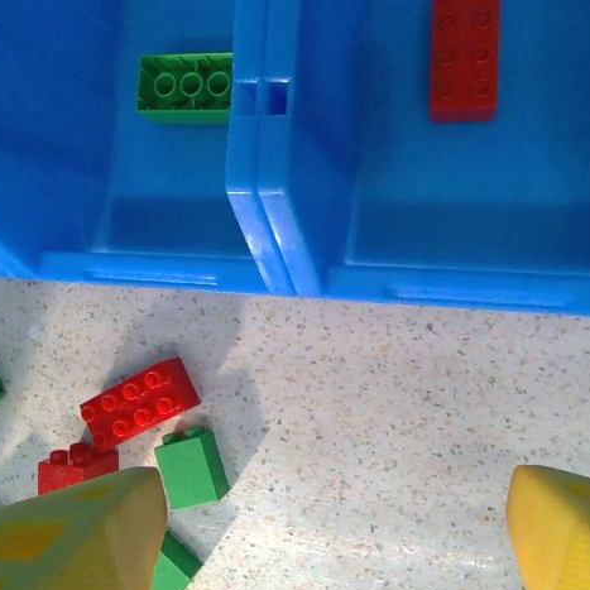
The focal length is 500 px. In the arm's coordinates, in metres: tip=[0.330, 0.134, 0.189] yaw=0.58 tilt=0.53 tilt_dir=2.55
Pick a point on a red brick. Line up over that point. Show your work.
Red brick: at (465, 57)
Where the gripper would land: (407, 380)
Offset right in the image: about 0.032 m
Offset up in the image: about 0.157 m
Image right, in the arm's axes = (cos(yaw), sin(yaw)) = (cos(0.58), sin(0.58)) = (0.836, 0.548)
Image up, in the arm's axes = (-sin(yaw), cos(yaw)) = (-0.548, 0.836)
Move = offset right * image right + offset up * image up = 0.032 * (0.836, 0.548) + 0.157 * (-0.548, 0.836) = (-0.059, 0.149) m
New position = tip + move = (0.330, 0.134) + (-0.059, 0.149) = (0.271, 0.283) m
Length of the move = sqrt((-0.059)^2 + 0.149^2) = 0.160 m
Lined up before moving (within 0.02 m)? 0.160 >= 0.02, so no
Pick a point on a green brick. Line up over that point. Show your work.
Green brick: at (185, 82)
Where the gripper would land: (407, 380)
Offset right in the image: about -0.115 m
Offset up in the image: about 0.162 m
Image right, in the arm's axes = (cos(yaw), sin(yaw)) = (cos(0.58), sin(0.58)) = (0.836, 0.548)
Image up, in the arm's axes = (-sin(yaw), cos(yaw)) = (-0.548, 0.836)
Move = offset right * image right + offset up * image up = -0.115 * (0.836, 0.548) + 0.162 * (-0.548, 0.836) = (-0.185, 0.072) m
New position = tip + move = (0.330, 0.134) + (-0.185, 0.072) = (0.145, 0.206) m
Length of the move = sqrt((-0.185)^2 + 0.072^2) = 0.199 m
Lined up before moving (within 0.02 m)? 0.199 >= 0.02, so no
